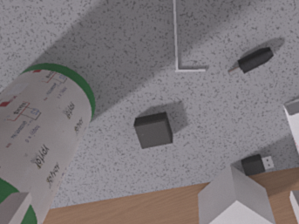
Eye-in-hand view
- Relative to the camera, is the block at (153, 130) nearer than the spot at pixel (295, 22)?
[A] No
[B] Yes
- [A]
- Relative to the camera, is the hex key at (176, 36) nearer than the bottle at (0, 166)?
[A] Yes
[B] No
- [B]
- Give me the depth of the plug at (252, 61).
[A] 0.100 metres
[B] 0.162 metres
[C] 0.422 metres
[D] 0.262 metres
- [D]
- How far back from the lens is the spot at pixel (266, 112)?
[A] 0.502 metres
[B] 1.444 metres
[C] 0.296 metres
[D] 0.852 metres
- [C]
- How far is the cube at (234, 210) from where the picture was taken?
[A] 0.291 metres
[B] 0.502 metres
[C] 0.866 metres
- [A]
